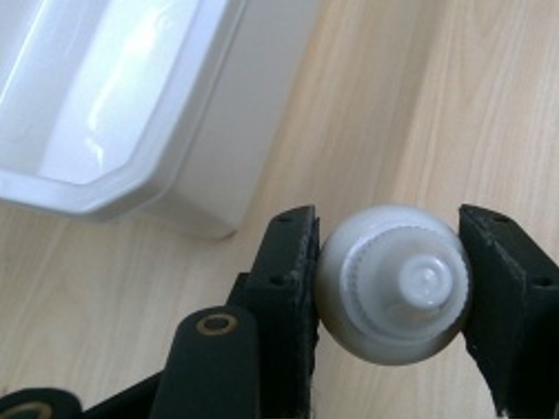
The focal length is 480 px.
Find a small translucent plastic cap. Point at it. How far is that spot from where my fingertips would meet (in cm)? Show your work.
Where the fingertips would meet: at (387, 244), depth ≈ 11.4 cm
Small translucent plastic cap: at (393, 273), depth ≈ 8.3 cm
Ahead = object depth - fingertip depth = 8.3 - 11.4 = -3.1 cm
Right of the fingertips ≈ -0.1 cm
Down from the fingertips ≈ 0.3 cm
Straight-line distance = √(ahead² + right² + down²) = √((-3.1)² + (-0.1)² + 0.3²) = 3.1 cm
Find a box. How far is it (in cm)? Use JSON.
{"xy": [85, 67], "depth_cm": 27.0}
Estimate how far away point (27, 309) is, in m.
0.24
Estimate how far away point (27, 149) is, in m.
0.26
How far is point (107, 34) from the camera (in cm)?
27.3
